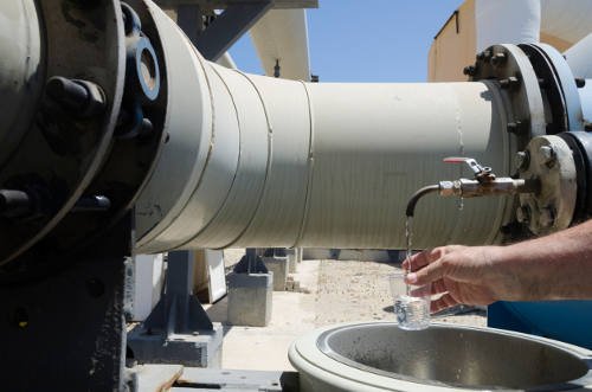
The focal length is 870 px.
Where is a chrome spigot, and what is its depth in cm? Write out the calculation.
Pixel: (475, 185)
Endpoints: (411, 197), (538, 180)
Span in the image = sqrt((538 - 411)^2 + (197 - 180)^2) = 128 px
True span: about 23.8 cm
Distance = focal length * true span / span in the image = 870 * 23.8 / 128 = 161.8 cm
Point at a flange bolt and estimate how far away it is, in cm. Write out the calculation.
Pixel: (76, 96)
Endpoints: (46, 84), (104, 105)
Span in the image = sqrt((104 - 46)^2 + (105 - 84)^2) = 62 px
True span: about 9.0 cm
Distance = focal length * true span / span in the image = 870 * 9.0 / 62 = 126.3 cm
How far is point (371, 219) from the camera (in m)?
1.756
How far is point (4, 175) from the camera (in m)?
1.322
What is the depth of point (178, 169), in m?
1.455
